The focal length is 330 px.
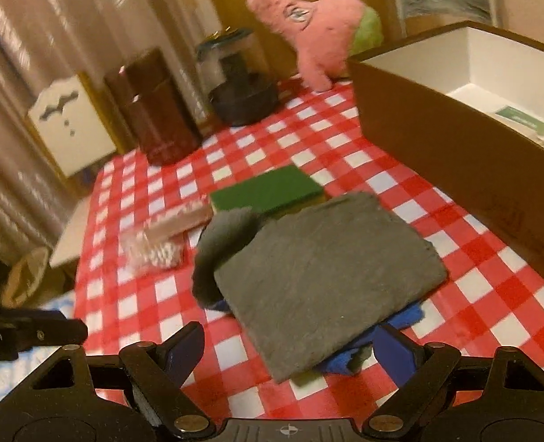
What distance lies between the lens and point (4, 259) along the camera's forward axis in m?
1.578

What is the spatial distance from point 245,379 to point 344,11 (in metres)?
0.552

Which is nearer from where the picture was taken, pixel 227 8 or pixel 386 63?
pixel 386 63

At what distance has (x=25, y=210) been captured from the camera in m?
1.442

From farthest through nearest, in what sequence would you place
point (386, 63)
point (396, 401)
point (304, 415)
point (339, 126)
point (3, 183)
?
point (3, 183) → point (339, 126) → point (386, 63) → point (304, 415) → point (396, 401)

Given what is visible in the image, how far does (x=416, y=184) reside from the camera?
13.42 inches

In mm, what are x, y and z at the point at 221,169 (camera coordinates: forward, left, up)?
(485, 74, 76)

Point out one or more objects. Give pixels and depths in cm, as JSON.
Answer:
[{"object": "blue cloth", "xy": [344, 361], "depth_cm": 22.2}, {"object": "folded grey cloth", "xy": [325, 283], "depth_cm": 26.1}]

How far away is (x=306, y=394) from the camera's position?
0.754 feet

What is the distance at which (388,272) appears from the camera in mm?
257

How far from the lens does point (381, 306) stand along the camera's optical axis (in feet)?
0.781

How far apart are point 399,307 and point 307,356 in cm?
8.1

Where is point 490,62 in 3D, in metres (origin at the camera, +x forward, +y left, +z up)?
(0.381, -0.325, 0.249)

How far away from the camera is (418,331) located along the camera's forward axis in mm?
235

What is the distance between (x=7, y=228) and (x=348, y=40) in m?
1.929

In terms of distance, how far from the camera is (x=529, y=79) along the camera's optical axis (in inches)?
12.95

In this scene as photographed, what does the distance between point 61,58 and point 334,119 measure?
1.299 meters

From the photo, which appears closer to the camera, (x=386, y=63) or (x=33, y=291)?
(x=386, y=63)
